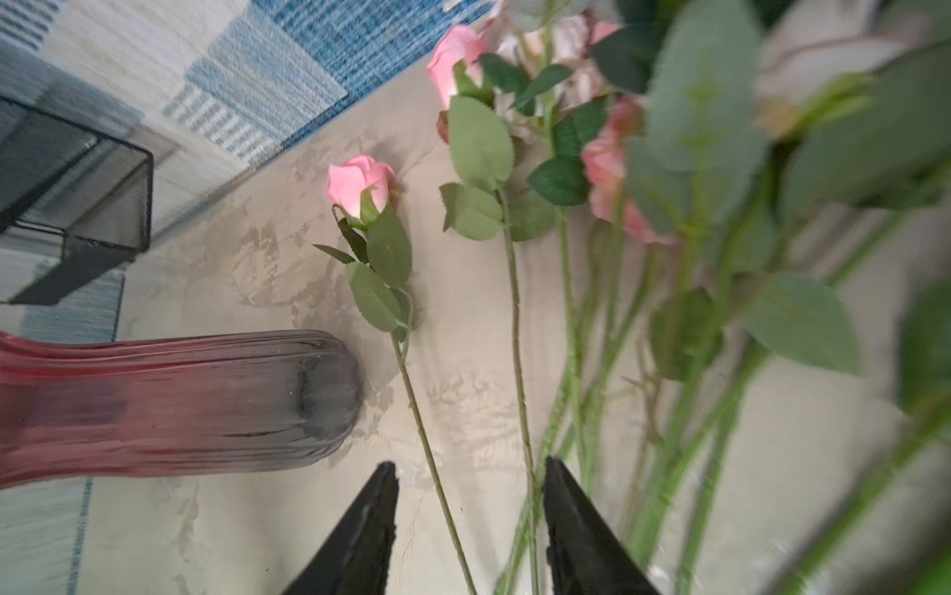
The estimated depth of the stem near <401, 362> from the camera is 258 millimeters.
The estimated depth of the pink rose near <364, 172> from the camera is 283 millimeters.
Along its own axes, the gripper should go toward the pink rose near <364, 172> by 86 millimeters left and 46 millimeters up.
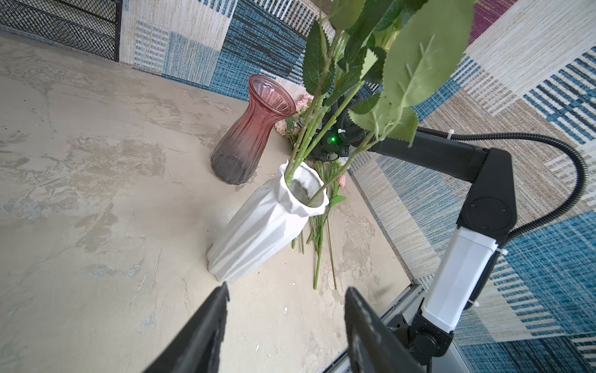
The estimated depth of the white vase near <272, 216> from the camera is 240 millimeters.
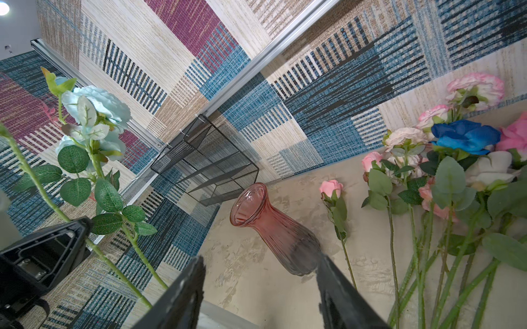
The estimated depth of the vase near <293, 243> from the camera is 393 millimeters.
